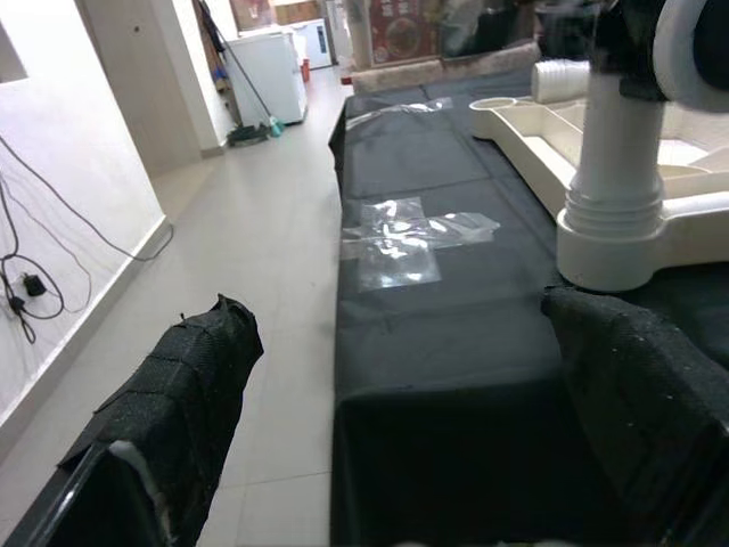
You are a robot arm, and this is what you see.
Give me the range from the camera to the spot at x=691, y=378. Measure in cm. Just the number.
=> 6.5
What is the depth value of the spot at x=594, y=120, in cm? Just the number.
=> 23.7
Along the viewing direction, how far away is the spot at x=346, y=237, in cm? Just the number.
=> 39.9
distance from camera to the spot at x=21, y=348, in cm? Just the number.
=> 128.6
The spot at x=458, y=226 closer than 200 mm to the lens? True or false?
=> false
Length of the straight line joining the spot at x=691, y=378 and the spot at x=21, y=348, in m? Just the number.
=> 1.598
